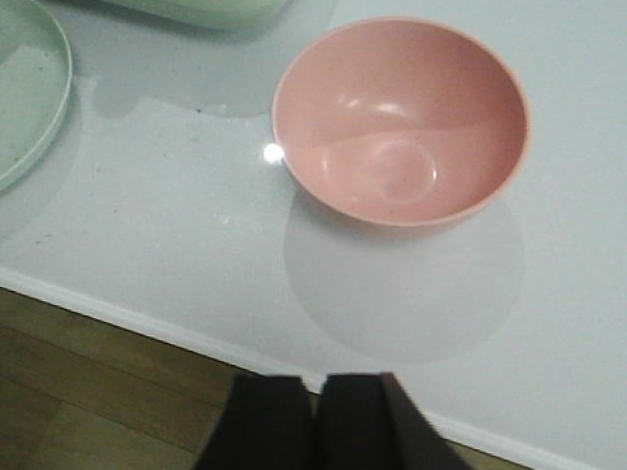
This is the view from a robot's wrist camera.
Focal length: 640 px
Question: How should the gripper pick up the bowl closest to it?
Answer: Pinch its rim with one finger inside and one outside, then lift it gently.

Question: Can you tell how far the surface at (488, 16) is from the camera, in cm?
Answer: 45.2

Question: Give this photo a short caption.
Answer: Pink bowl on a glossy white table

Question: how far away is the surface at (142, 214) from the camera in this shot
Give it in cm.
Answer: 37.6

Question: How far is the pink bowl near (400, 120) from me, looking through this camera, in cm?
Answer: 39.8

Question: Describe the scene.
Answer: A pink bowl sits on a shiny, pale tabletop that shows its reflection. Two pale green dishes are partly visible at the top and left edges. A wood-look floor shows below the table's edge, and dark gripper fingers reach in from the bottom.

